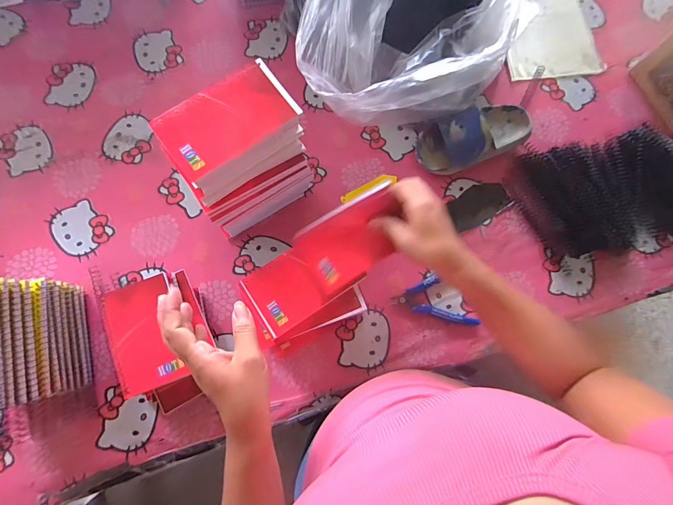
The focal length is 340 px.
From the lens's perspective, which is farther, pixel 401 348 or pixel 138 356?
pixel 401 348

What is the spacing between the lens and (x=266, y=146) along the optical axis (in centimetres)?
37.7

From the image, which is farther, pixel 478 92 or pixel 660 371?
pixel 660 371

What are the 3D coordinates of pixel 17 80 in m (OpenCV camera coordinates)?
(-0.502, -0.271, 0.542)

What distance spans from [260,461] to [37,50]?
2.341 ft

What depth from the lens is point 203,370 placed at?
11.48 inches

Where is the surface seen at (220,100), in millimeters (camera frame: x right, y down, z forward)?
(-121, -159, 360)

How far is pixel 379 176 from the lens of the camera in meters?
0.53

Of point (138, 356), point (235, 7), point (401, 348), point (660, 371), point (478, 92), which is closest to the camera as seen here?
point (138, 356)

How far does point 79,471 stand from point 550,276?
2.217 ft

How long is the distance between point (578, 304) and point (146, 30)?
80.6cm

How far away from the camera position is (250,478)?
294mm

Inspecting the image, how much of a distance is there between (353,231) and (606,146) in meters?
0.43

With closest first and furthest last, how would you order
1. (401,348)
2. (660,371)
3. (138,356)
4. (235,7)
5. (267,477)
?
(267,477) < (138,356) < (401,348) < (235,7) < (660,371)

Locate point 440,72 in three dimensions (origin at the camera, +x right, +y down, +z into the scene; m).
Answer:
(0.131, -0.226, 0.432)

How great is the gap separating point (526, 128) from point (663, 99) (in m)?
0.25

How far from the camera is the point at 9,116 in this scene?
0.53 meters

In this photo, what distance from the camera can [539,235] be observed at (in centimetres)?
52.1

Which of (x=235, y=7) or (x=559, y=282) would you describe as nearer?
(x=559, y=282)

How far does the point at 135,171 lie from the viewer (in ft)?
1.70

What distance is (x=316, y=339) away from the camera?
467mm

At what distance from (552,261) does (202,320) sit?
50.0 cm

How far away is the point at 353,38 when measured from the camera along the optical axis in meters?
0.45
